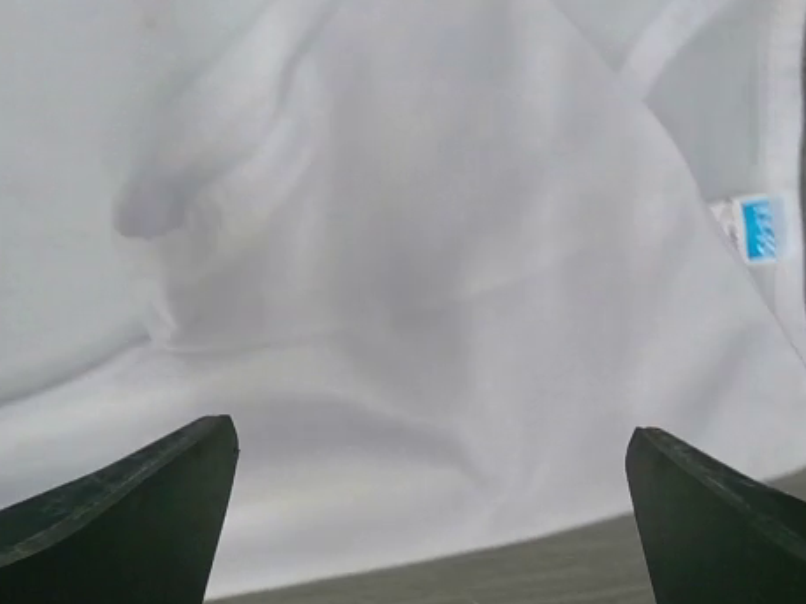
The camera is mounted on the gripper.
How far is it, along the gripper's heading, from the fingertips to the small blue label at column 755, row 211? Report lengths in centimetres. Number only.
12

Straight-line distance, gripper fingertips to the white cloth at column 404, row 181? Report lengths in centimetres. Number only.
12

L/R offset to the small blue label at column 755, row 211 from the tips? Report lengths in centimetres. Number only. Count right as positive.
12

